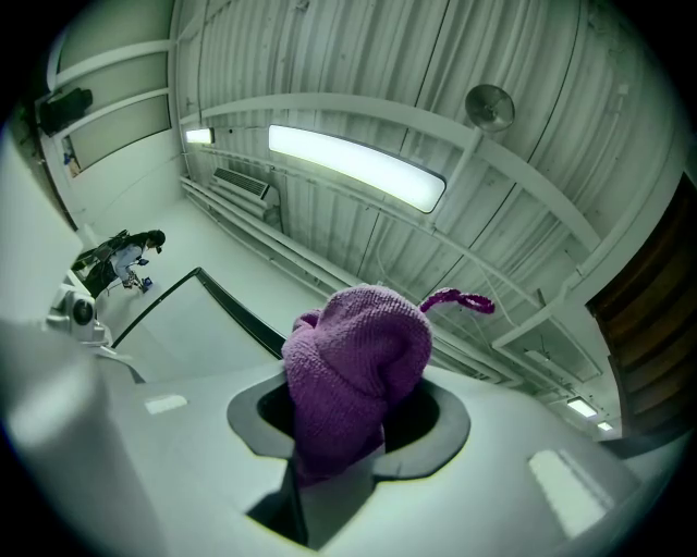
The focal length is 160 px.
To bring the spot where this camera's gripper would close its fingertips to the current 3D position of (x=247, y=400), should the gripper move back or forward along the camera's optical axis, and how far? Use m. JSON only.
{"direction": "back", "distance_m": 0.061}

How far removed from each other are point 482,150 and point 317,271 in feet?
4.896

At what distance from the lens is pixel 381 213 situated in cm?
123.2

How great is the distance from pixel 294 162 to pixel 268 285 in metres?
1.329

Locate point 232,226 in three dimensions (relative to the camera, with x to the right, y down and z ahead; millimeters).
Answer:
(-1821, -746, 2156)

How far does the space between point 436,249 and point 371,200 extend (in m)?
0.636

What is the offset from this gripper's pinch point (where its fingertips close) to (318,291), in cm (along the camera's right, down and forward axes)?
(-32.3, 11.0, 155.2)

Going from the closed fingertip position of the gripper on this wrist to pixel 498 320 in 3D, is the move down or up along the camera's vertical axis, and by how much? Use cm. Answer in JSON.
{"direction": "down", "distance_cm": 36.7}

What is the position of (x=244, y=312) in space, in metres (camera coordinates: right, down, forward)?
(-0.125, 0.045, 0.171)

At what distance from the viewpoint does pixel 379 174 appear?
737 mm

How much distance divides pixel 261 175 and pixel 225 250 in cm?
110.9

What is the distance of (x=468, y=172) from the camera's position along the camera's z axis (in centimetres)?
76.1

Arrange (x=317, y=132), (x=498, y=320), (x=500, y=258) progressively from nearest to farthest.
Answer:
(x=317, y=132) < (x=500, y=258) < (x=498, y=320)

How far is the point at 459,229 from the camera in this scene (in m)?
1.004

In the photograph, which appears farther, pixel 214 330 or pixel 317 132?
pixel 214 330

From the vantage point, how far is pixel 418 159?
2.800 ft

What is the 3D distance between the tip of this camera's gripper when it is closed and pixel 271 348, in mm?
73

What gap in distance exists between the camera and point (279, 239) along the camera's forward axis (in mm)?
1544

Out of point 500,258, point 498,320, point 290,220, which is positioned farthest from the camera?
point 290,220

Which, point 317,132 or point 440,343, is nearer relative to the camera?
point 317,132

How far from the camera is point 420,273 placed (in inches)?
54.93

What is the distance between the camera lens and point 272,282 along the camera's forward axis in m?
1.801

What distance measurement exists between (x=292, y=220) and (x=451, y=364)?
2.429 metres

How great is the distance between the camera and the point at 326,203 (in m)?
1.474

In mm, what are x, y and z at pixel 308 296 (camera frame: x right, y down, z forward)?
(-469, 239, 1789)

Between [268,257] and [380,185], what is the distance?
160.8cm

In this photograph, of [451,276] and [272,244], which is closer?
[451,276]
